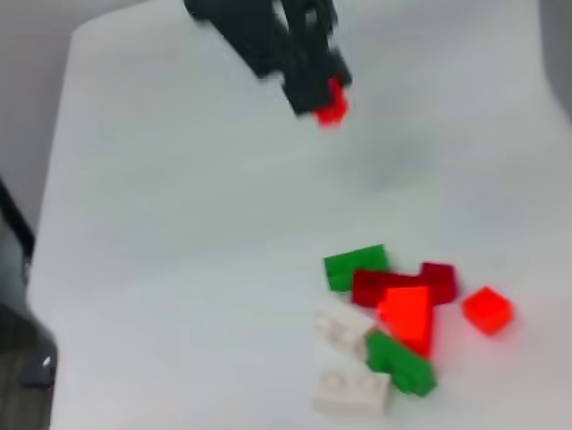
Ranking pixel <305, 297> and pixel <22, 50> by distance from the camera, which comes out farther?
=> pixel <22, 50>
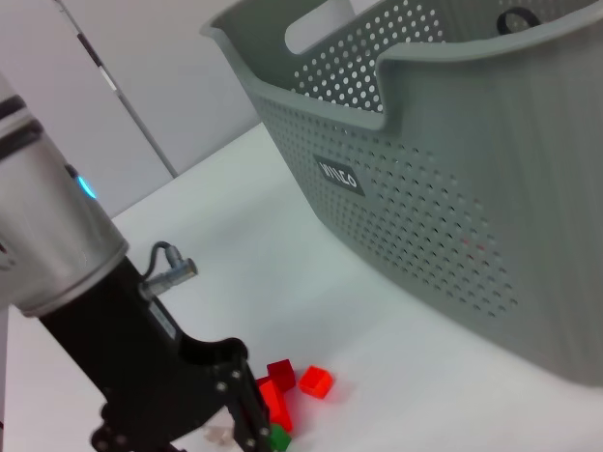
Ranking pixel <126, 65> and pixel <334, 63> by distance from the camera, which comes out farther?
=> pixel <126, 65>
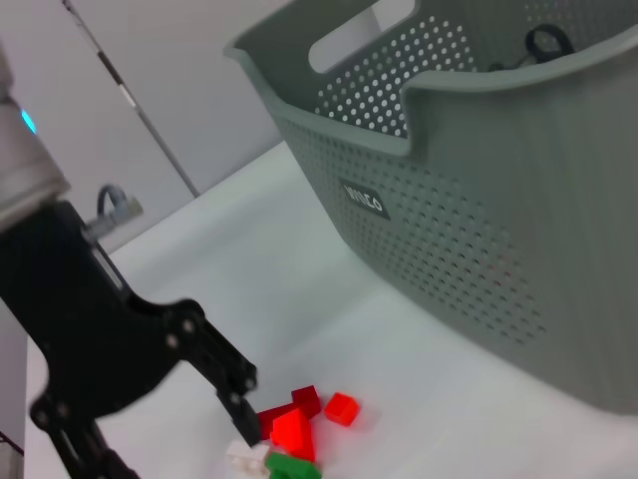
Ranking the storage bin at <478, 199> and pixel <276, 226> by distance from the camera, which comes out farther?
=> pixel <276, 226>
